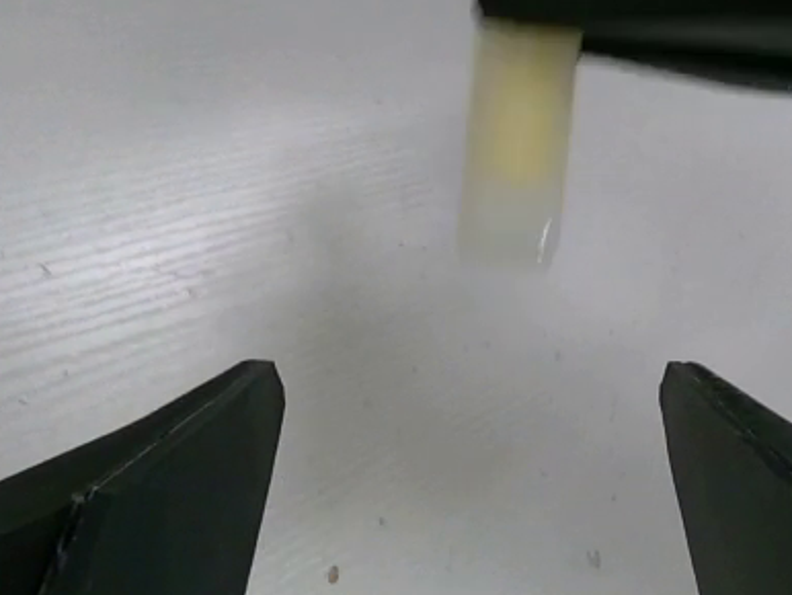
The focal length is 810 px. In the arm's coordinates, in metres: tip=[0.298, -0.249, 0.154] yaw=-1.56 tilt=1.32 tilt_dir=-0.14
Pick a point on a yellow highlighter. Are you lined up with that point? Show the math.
Yellow highlighter: at (522, 117)
Going straight down, the gripper lands at: (269, 486)
Offset right in the picture ~ 0.013 m
Offset up in the picture ~ 0.061 m
Picture right, in the arm's axes = (cos(yaw), sin(yaw)) = (cos(-1.56), sin(-1.56)) = (0.011, -1.000)
Picture up, in the arm's axes = (-sin(yaw), cos(yaw)) = (1.000, 0.011)
Move = offset right * picture right + offset up * picture up = 0.013 * (0.011, -1.000) + 0.061 * (1.000, 0.011) = (0.061, -0.012) m
Target = tip + move = (0.298, -0.249) + (0.061, -0.012) = (0.359, -0.261) m
Length of the move = sqrt(0.061**2 + (-0.012)**2) = 0.062 m
Lined up (within 0.02 m)? 0.062 >= 0.02, so no
